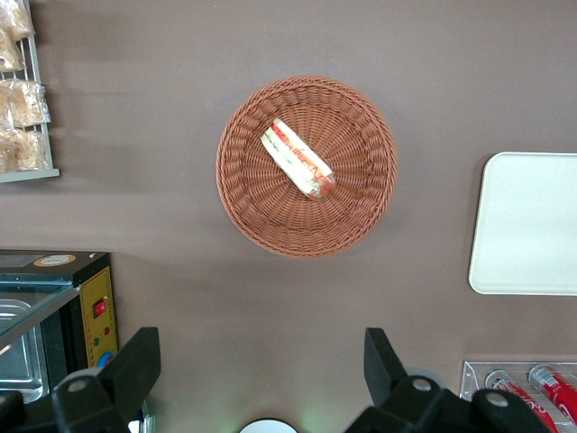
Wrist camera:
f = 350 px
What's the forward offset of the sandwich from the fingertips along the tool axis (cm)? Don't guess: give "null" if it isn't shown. ~37.0 cm
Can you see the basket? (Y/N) Y
